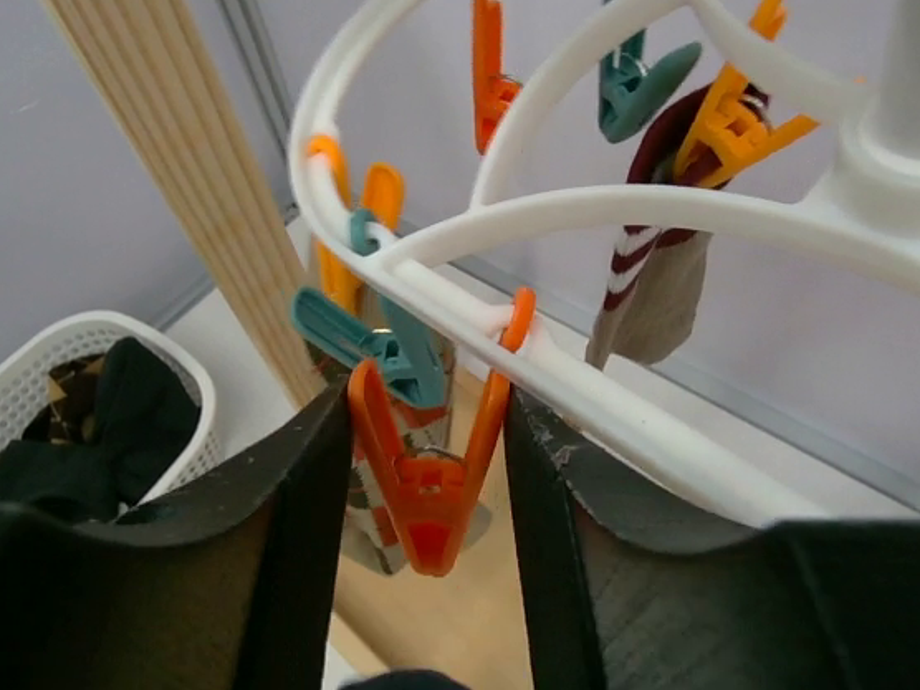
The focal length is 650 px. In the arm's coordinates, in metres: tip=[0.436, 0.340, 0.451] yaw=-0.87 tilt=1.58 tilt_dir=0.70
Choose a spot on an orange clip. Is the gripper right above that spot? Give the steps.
Orange clip: pixel (431, 488)
Going straight down, the gripper lands at: (427, 388)
Gap right in the picture ≈ 0.000 m
Gap up in the picture ≈ -0.021 m
Picture right, in the arm's axes = (cos(yaw), sin(yaw)) = (cos(-0.87), sin(-0.87)) = (0.645, -0.764)
Picture up, in the arm's axes = (-sin(yaw), cos(yaw)) = (0.764, 0.645)
Move = gap right × picture right + gap up × picture up = 0.000 × (0.645, -0.764) + (-0.021) × (0.764, 0.645) = (-0.016, -0.014) m
Goal = tip + move = (0.436, 0.340) + (-0.016, -0.014) = (0.420, 0.326) m
Length of the move = √((-0.016)² + (-0.014)²) = 0.021 m
Lined up (within 0.02 m)? 0.021 ≥ 0.02, so no
